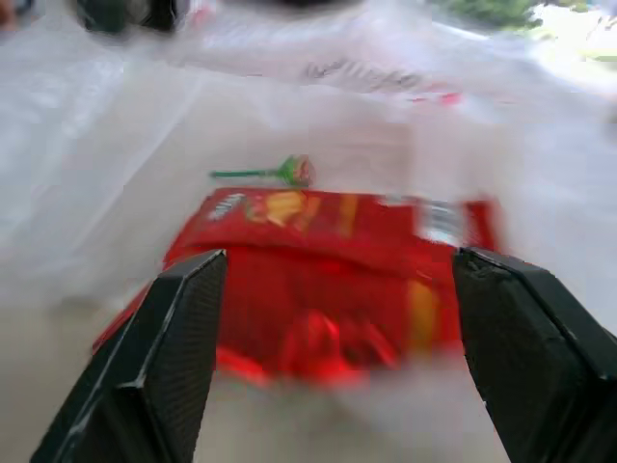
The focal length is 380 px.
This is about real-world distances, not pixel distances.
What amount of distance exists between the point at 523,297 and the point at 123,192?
225 millimetres

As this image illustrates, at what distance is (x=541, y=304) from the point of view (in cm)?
6.8

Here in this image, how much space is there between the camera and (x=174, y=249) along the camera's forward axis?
0.188 metres

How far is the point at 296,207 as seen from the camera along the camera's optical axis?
193 mm

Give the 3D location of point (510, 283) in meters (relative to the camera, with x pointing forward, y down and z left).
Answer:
(0.072, 0.010, -0.039)

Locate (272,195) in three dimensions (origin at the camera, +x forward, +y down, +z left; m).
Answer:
(0.204, -0.020, 0.017)

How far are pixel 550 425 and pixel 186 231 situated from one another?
17.2 cm

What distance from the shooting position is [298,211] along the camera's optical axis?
0.621 ft

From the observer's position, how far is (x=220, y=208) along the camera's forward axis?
20.3 centimetres

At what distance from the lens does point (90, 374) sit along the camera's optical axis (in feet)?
0.193

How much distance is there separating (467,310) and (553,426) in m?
0.031

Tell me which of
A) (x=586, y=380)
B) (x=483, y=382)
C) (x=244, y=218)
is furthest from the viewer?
(x=244, y=218)

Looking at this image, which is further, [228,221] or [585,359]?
[228,221]

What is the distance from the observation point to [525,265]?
7.7 cm

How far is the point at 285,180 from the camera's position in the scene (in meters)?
0.233

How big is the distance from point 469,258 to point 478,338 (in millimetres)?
19

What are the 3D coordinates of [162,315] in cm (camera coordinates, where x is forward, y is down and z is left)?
(6.7, 1.5, 2.5)

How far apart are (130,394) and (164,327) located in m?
0.012

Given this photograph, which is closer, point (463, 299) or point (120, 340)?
point (120, 340)

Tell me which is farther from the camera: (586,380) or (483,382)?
(483,382)

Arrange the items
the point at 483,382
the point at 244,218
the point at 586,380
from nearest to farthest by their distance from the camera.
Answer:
1. the point at 586,380
2. the point at 483,382
3. the point at 244,218

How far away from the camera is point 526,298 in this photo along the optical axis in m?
0.069
